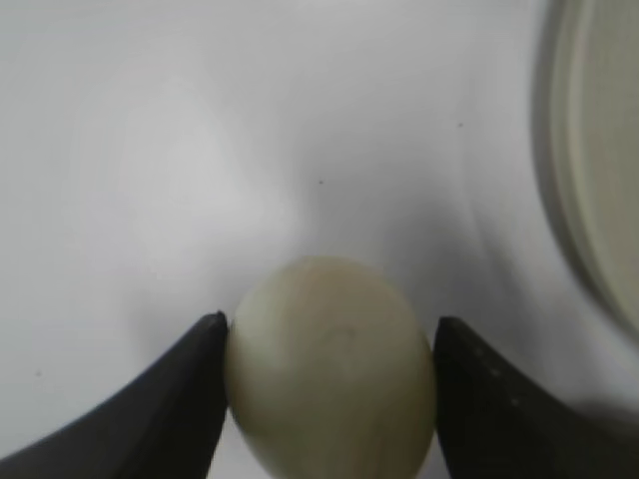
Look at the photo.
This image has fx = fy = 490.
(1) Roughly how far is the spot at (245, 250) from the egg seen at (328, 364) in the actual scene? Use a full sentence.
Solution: Measured point to point, the spot at (245, 250) and the egg seen at (328, 364) are 80 mm apart.
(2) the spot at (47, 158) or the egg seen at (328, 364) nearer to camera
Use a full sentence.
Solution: Weighing the spot at (47, 158) against the egg seen at (328, 364) for camera distance, the nearer is the egg seen at (328, 364).
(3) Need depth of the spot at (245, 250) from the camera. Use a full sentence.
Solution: The distance from the camera to the spot at (245, 250) is 168 mm.
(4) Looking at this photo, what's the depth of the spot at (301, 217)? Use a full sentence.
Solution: The spot at (301, 217) sits 168 mm from the camera.
